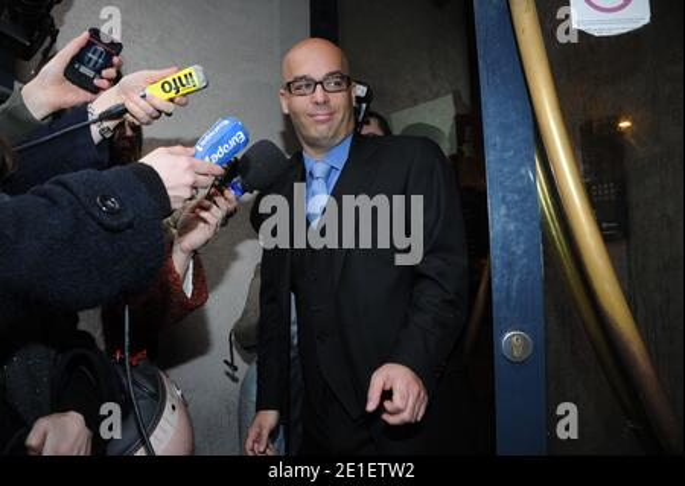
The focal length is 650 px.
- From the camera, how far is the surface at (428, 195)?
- 137.4 centimetres
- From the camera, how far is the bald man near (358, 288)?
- 137.2 centimetres
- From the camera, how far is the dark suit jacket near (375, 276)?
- 136.7 centimetres
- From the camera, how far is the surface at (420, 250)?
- 134.3 centimetres
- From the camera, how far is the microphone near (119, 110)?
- 124.5 centimetres
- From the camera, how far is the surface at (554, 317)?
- 99.0 centimetres
